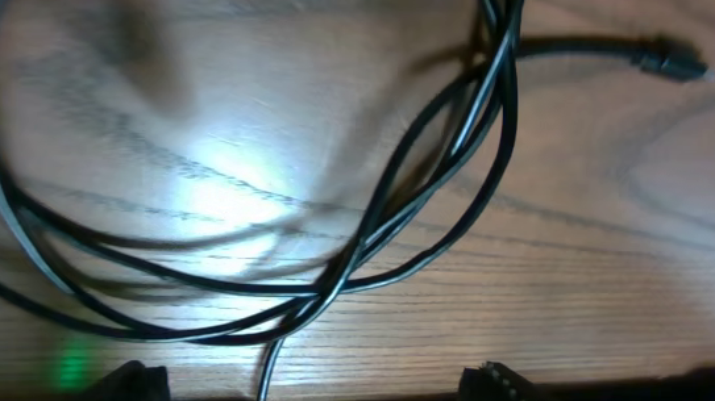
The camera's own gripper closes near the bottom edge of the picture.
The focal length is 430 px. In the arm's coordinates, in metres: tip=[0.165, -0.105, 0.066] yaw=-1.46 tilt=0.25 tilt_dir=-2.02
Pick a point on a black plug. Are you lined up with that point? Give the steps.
Black plug: at (669, 58)
Where the gripper would land: (268, 207)
Offset right in the image: about 0.148 m
Offset up in the image: about 0.051 m
Image right, in the arm's axes = (cos(yaw), sin(yaw)) = (cos(-1.46), sin(-1.46)) = (0.111, -0.994)
Image up, in the arm's axes = (-sin(yaw), cos(yaw)) = (0.994, 0.111)
Move = offset right * image right + offset up * image up = 0.148 * (0.111, -0.994) + 0.051 * (0.994, 0.111) = (0.067, -0.141) m
Target = tip + move = (0.165, -0.105) + (0.067, -0.141) = (0.232, -0.246) m
Length of the move = sqrt(0.067^2 + (-0.141)^2) = 0.156 m
Lined up (within 0.02 m)? 0.156 >= 0.02, so no
